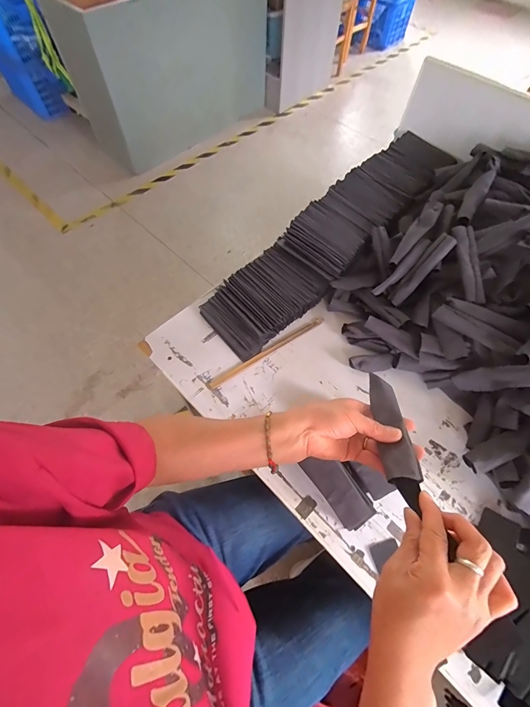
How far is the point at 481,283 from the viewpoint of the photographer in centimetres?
55.4

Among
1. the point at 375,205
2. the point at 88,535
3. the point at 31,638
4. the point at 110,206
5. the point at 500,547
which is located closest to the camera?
the point at 31,638

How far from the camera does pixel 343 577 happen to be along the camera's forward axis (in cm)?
54.2

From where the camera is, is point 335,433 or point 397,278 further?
point 397,278

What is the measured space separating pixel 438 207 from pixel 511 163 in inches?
7.86

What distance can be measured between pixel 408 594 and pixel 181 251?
2065mm

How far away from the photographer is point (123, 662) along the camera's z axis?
0.22m

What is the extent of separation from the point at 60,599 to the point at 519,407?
23.61 inches

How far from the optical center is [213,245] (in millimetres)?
2021

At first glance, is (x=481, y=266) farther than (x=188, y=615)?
Yes

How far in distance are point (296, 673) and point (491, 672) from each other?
256 millimetres

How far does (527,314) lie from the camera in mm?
533

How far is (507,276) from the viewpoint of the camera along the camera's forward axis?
0.56m

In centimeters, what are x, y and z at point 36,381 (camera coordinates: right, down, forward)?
(-108.7, 13.2, 150.2)

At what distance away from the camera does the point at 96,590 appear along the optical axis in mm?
227

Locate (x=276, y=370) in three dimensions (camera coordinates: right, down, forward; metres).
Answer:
(0.022, 0.034, 0.615)

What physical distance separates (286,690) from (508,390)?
0.57 meters

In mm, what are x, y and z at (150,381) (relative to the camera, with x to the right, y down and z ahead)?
(-520, 129, 1434)

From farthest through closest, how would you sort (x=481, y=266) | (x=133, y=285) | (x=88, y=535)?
(x=133, y=285) > (x=481, y=266) > (x=88, y=535)

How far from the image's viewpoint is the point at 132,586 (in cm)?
25.0

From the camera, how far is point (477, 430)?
1.777ft

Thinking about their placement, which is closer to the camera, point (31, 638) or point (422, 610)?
point (31, 638)

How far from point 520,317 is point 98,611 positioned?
68.3 cm
